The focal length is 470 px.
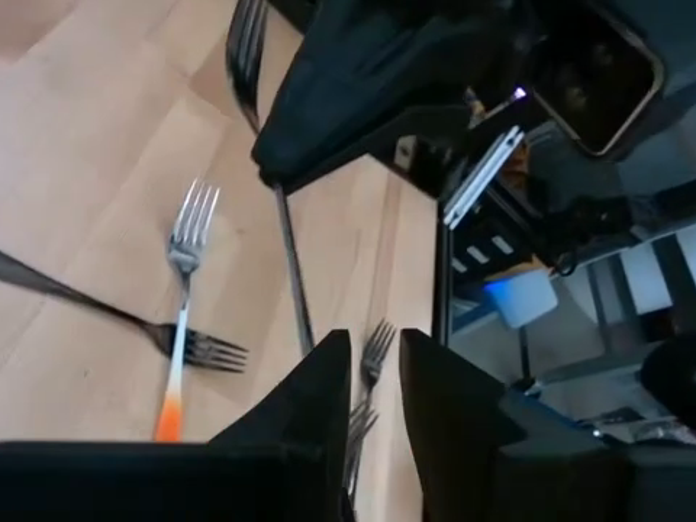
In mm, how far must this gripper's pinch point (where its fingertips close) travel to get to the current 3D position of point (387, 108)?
76

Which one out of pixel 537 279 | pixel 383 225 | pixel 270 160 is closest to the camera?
pixel 270 160

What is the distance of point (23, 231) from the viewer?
0.26m

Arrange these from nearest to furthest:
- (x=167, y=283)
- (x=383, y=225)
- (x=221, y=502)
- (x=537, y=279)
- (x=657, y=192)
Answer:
1. (x=221, y=502)
2. (x=167, y=283)
3. (x=383, y=225)
4. (x=657, y=192)
5. (x=537, y=279)

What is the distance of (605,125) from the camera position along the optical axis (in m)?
0.16

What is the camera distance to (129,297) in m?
0.29

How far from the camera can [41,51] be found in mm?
310

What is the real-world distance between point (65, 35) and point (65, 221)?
0.493ft

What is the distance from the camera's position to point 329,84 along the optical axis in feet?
0.46

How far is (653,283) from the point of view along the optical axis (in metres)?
2.88

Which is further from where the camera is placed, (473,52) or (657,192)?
(657,192)

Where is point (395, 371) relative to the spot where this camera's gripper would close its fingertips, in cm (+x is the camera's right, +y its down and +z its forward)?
(3.8, 8.3, 33.1)

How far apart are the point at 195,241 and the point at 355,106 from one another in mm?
233

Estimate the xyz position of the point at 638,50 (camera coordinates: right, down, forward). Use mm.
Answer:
(87, -63, 143)

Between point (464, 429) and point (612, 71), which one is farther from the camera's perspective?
point (612, 71)

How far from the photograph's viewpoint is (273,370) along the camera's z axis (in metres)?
0.34

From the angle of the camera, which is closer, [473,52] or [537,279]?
[473,52]

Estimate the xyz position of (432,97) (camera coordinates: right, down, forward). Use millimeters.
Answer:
(28, -55, 159)

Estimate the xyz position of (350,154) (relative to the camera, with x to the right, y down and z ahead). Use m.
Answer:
(0.000, -0.034, 0.151)

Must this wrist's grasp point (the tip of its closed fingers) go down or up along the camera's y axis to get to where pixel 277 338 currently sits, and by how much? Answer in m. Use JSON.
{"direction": "down", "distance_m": 0.039}

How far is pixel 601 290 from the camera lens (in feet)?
10.06

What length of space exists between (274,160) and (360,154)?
0.03 metres

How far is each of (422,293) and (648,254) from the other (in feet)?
9.75

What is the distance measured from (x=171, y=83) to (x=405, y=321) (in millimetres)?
307

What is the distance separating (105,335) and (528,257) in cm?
68.8

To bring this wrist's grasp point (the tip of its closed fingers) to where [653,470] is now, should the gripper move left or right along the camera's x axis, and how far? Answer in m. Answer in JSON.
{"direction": "right", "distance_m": 0.017}

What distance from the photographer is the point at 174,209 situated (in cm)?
33.7
